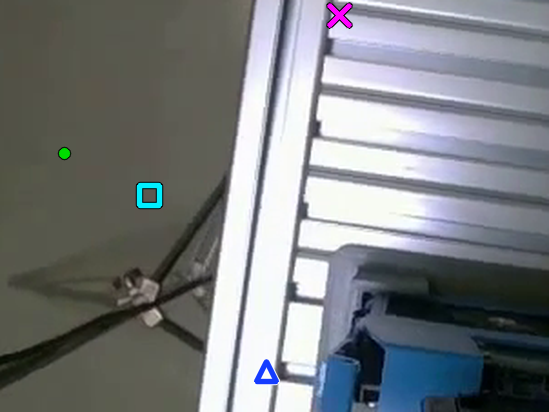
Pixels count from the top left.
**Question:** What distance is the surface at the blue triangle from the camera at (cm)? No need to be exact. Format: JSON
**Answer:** {"value_cm": 35}

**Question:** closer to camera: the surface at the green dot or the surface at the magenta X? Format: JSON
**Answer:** {"value": "surface at the magenta X"}

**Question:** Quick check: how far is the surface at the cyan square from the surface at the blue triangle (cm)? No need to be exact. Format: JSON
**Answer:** {"value_cm": 88}

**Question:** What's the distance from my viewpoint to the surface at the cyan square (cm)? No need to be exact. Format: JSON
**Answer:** {"value_cm": 121}

